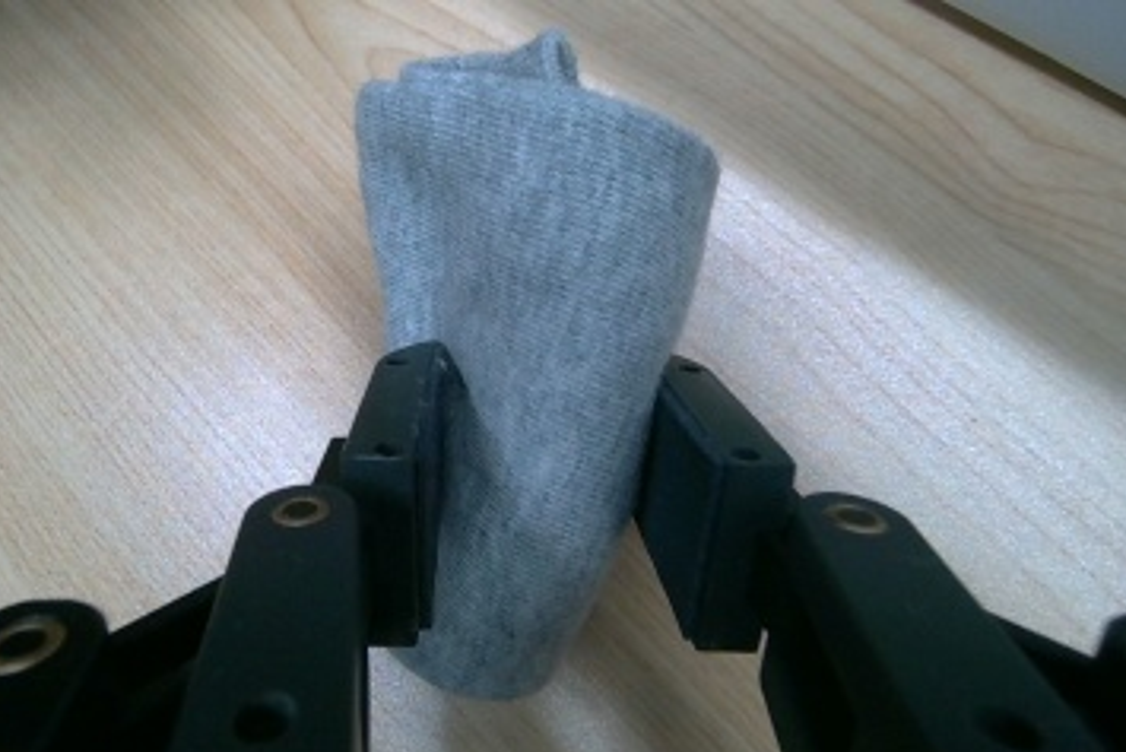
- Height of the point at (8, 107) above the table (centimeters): 0
